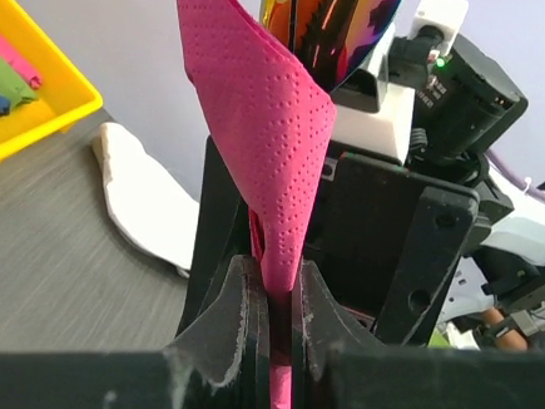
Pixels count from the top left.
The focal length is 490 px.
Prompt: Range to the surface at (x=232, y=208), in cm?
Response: The camera is separated from the surface at (x=232, y=208) by 21.7 cm.

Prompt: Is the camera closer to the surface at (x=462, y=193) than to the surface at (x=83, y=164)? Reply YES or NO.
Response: YES

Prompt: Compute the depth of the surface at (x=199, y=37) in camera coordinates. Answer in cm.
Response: The distance between the camera and the surface at (x=199, y=37) comes out to 10.6 cm.

